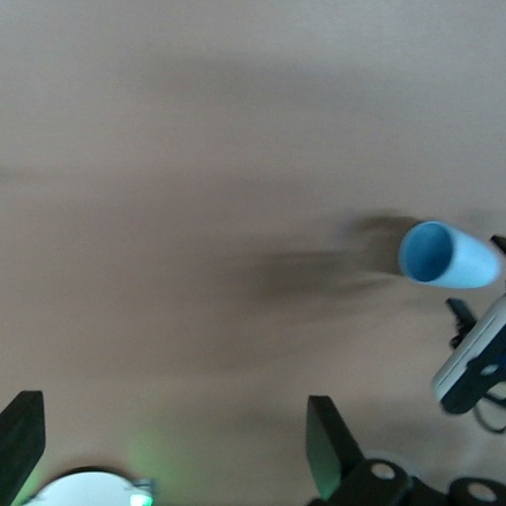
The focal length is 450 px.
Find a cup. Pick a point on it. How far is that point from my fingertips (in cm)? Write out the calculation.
Where the fingertips would meet: at (176, 420), depth ≈ 16.4 cm
Cup: at (437, 255), depth ≈ 54.9 cm
Ahead = object depth − fingertip depth = 54.9 − 16.4 = 38.5 cm
Right of the fingertips ≈ 29.9 cm
Down from the fingertips ≈ -5.8 cm
Total distance = √(ahead² + right² + down²) = √(38.5² + 29.9² + (-5.8)²) = 49.1 cm
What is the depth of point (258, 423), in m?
0.68
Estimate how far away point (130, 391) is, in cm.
59.4
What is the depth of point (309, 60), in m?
0.45
